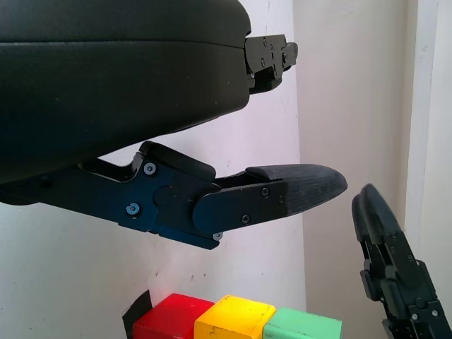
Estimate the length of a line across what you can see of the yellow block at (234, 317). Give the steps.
Actual size: about 5.0 cm
Endpoints: (199, 317), (270, 317)
Apparent size = 270 - 199 = 71 px
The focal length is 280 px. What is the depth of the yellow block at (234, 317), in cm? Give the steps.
Depth = focal length * actual size / apparent size = 280 * 5.0 / 71 = 19.7 cm
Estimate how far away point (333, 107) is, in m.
0.539
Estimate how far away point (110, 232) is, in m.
0.184
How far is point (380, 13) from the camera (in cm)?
47.4
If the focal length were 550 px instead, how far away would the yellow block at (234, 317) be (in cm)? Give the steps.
Depth = focal length * actual size / apparent size = 550 * 5.0 / 71 = 38.7 cm
